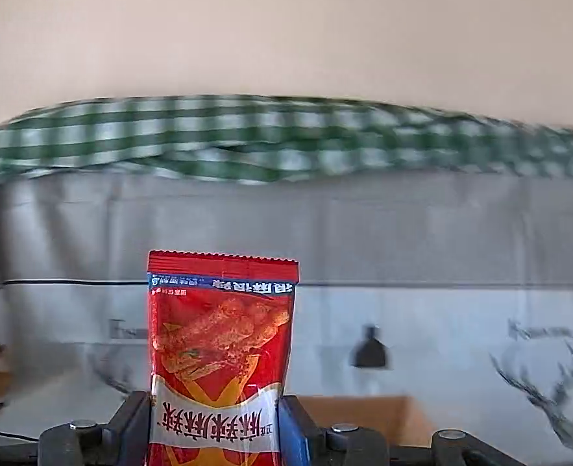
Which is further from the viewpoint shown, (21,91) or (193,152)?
(21,91)

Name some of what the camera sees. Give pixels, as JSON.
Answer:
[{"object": "upright red packet", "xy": [220, 375]}]

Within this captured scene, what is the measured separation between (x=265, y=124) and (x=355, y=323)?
33.0cm

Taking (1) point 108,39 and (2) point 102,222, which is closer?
(2) point 102,222

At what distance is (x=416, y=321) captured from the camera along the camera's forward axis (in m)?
0.722

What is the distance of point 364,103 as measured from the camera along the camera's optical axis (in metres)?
0.820

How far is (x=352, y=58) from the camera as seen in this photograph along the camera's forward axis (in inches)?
34.30

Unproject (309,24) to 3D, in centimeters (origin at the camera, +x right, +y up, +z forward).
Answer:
(5.4, 39.8, 86.8)

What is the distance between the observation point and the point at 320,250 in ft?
2.391

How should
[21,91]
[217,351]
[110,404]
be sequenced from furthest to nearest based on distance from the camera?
1. [21,91]
2. [110,404]
3. [217,351]

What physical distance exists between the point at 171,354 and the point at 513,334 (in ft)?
2.378

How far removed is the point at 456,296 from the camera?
73.1cm

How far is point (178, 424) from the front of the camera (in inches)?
4.81

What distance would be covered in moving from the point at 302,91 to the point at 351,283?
0.370 m

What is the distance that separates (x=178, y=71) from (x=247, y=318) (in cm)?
82.3

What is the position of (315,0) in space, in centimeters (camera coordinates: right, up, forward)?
(6.8, 45.1, 86.7)

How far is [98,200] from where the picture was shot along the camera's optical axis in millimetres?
707

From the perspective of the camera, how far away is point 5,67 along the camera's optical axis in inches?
33.26
